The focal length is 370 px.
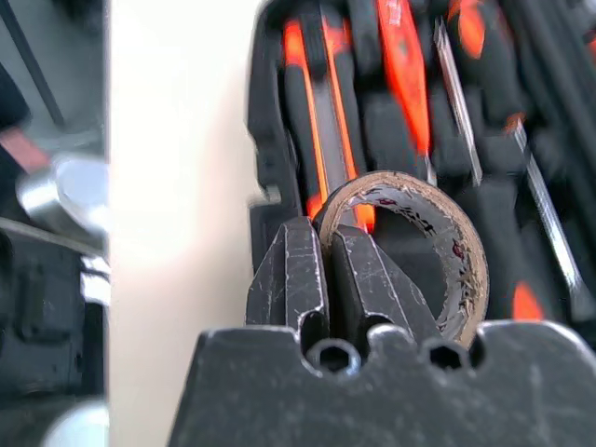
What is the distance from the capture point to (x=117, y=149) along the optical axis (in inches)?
8.36

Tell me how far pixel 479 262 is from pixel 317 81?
127 mm

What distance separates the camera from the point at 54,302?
31.5cm

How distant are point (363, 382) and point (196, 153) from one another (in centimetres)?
18.0

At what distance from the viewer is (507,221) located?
5.73 inches

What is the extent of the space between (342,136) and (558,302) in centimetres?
10.9

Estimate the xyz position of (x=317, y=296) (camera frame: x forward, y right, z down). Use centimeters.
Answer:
(6.4, 0.4, 1.3)

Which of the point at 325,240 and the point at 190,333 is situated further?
the point at 190,333

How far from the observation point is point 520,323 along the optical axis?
5.6cm

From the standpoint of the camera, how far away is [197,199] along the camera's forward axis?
7.65 inches

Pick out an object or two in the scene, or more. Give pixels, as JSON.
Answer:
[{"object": "tape roll", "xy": [423, 238]}]

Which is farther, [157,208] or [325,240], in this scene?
[157,208]

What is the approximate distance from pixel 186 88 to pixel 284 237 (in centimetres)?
17.6

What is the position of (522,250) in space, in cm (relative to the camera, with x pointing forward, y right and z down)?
(14.2, 8.8, 1.1)

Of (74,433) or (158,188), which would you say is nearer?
(158,188)

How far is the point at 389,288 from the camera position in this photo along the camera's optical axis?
0.221 feet

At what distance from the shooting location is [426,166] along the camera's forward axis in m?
0.162

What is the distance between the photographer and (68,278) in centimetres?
33.3
